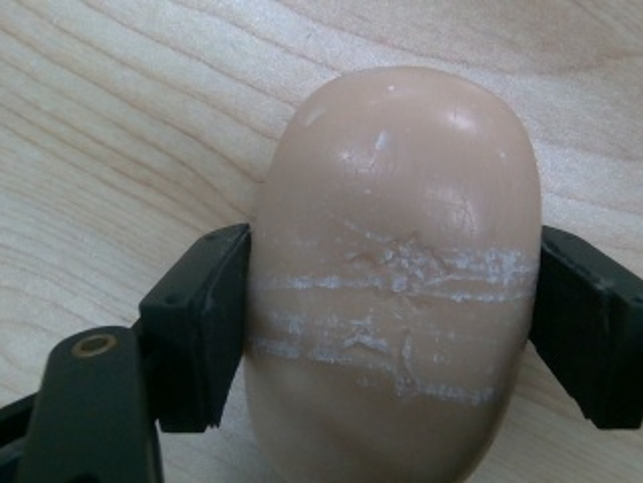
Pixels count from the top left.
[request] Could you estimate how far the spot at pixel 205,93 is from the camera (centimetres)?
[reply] 10.3 centimetres
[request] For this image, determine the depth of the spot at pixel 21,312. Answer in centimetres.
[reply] 11.3 centimetres
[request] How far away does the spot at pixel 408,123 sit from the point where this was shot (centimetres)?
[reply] 7.3 centimetres
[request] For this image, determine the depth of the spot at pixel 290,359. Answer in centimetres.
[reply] 8.0 centimetres
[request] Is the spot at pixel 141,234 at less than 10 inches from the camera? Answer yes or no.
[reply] yes
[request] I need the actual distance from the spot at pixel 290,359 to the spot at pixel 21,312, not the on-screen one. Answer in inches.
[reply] 3.0 inches
